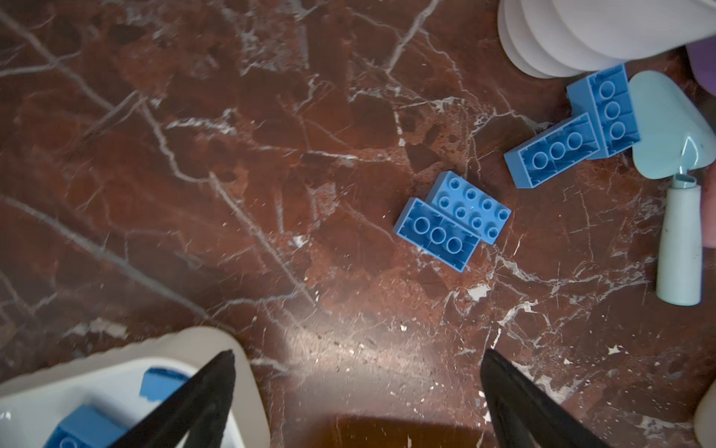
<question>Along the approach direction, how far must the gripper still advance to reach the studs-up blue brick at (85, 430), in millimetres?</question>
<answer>around 57 mm</answer>
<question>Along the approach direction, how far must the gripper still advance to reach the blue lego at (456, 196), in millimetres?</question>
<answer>around 133 mm</answer>
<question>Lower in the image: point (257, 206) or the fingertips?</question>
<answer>the fingertips</answer>
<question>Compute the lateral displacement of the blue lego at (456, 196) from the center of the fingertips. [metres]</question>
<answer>0.085 m right</answer>
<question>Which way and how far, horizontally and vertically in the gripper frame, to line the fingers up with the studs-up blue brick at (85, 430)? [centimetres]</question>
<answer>22.6 cm left, 15.2 cm down</answer>
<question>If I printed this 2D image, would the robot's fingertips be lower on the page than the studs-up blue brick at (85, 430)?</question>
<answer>no</answer>
